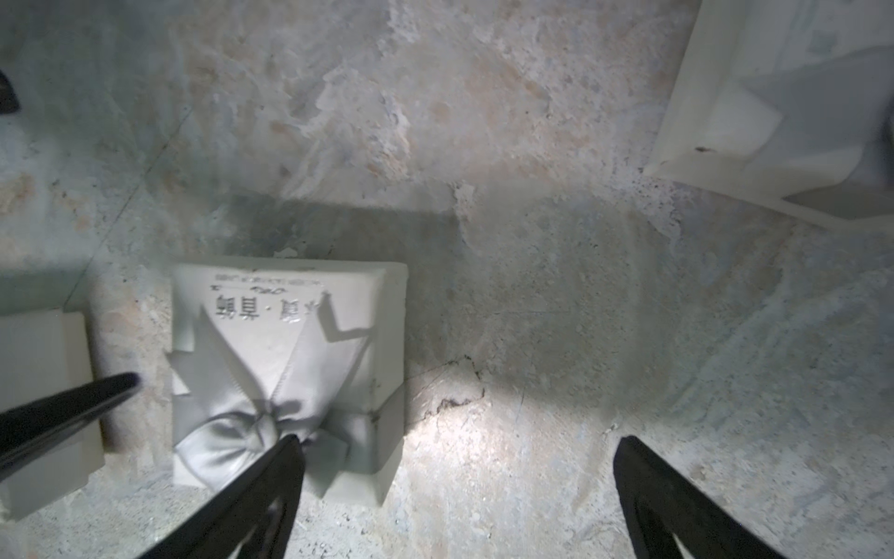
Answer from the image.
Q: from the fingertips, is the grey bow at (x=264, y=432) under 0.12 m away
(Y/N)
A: Y
